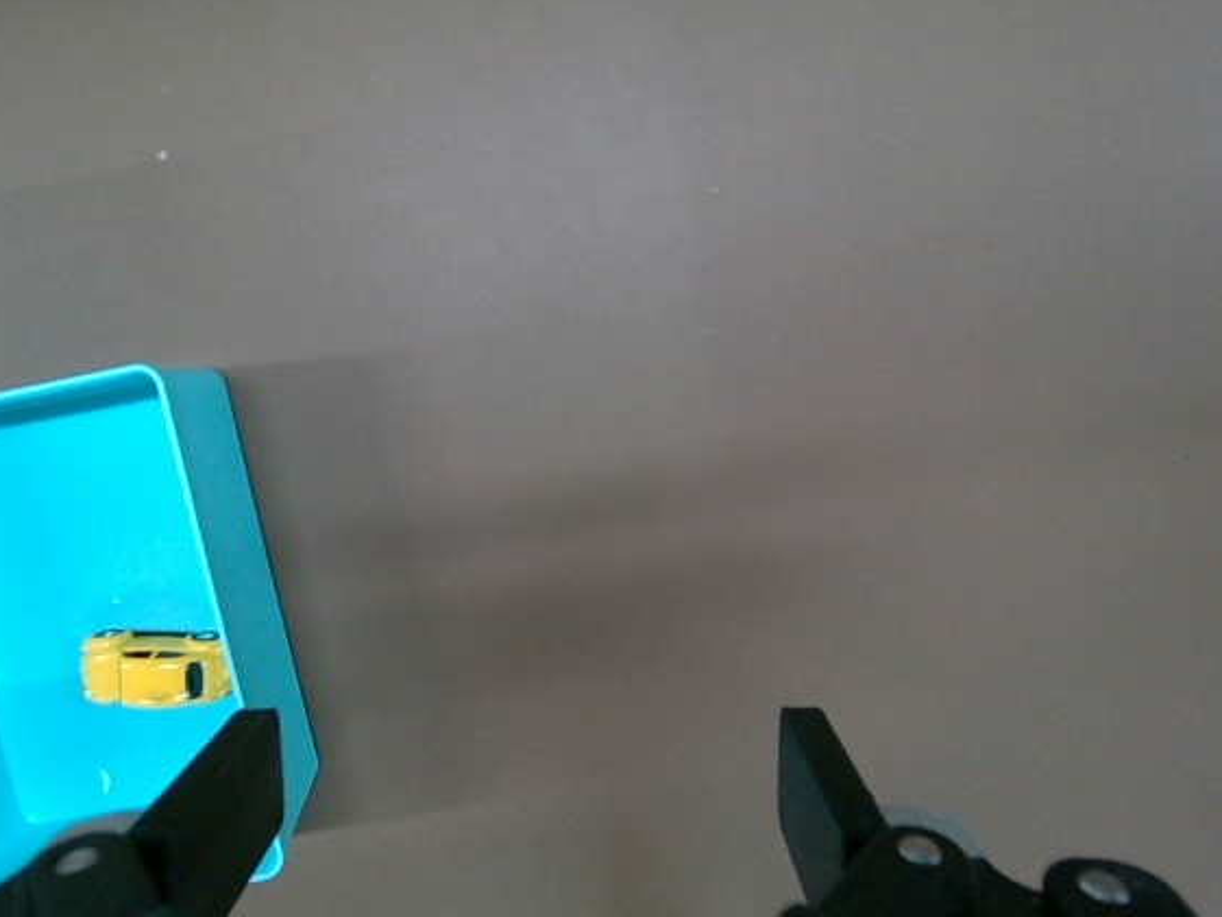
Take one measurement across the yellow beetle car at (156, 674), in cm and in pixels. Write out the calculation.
Actual size ≈ 4.9 cm
Edges: (156, 632), (156, 706)
Size in pixels = 706 − 632 = 74 px
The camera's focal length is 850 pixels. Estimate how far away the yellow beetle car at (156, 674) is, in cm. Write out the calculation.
Distance from the camera = focal length × actual size / size in pixels = 850 × 4.9 / 74 = 56.3 cm
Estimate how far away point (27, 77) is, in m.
0.547
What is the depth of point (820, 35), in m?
0.542
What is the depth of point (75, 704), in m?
0.611
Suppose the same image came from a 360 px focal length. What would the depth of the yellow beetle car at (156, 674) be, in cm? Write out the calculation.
Distance from the camera = focal length × actual size / size in pixels = 360 × 4.9 / 74 = 23.8 cm
